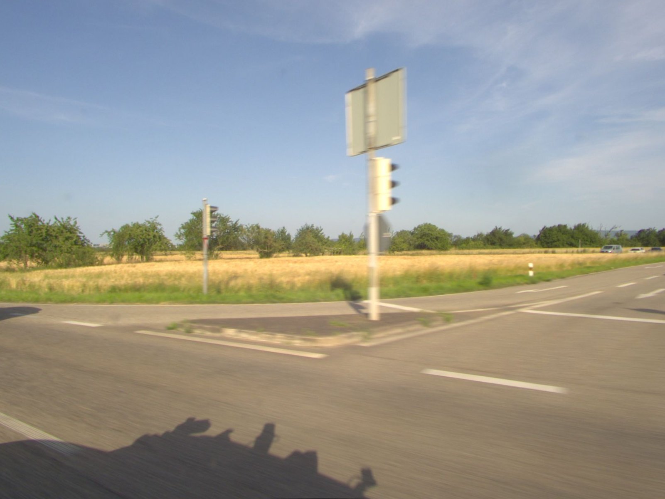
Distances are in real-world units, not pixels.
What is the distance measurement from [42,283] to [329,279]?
1420cm

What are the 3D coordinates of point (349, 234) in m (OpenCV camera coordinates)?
(2.97, -2.55, 73.39)

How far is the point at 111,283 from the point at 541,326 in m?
16.5

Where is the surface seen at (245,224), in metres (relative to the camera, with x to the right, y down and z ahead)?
(-12.41, -3.39, 58.09)

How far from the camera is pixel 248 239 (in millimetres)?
56885

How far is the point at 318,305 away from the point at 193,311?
4150 millimetres

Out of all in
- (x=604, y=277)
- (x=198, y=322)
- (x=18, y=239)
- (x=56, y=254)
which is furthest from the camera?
(x=56, y=254)

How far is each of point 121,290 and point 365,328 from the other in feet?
44.9

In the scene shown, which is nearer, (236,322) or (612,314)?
(236,322)

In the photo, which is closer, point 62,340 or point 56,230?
point 62,340

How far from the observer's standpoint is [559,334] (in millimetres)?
8180

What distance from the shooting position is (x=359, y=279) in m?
19.6

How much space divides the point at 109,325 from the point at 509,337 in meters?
8.78

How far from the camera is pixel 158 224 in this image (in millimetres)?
49407

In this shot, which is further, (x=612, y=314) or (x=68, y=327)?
(x=612, y=314)

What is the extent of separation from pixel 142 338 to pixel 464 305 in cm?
987

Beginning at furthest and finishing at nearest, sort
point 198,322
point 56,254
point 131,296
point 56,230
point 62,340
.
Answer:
1. point 56,230
2. point 56,254
3. point 131,296
4. point 198,322
5. point 62,340

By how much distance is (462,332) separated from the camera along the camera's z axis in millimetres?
8300

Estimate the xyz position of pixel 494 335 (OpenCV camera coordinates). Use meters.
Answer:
(3.14, 1.61, 8.00)

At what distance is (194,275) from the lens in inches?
831

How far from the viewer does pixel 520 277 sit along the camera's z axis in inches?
921

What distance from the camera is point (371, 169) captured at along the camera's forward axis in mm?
9136

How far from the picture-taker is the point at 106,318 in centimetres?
1050
